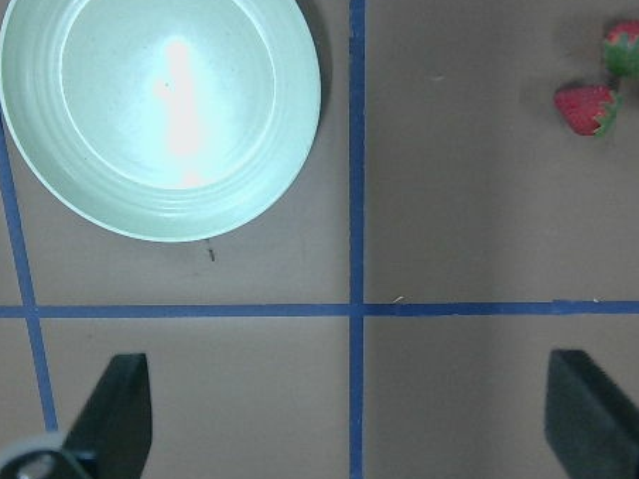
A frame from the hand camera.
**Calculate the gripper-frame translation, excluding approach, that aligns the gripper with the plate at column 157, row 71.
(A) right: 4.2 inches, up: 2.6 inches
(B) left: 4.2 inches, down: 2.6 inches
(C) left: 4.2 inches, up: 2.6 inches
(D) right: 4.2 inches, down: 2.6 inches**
(C)

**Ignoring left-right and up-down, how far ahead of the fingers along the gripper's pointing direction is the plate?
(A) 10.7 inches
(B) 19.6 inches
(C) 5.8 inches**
(A)

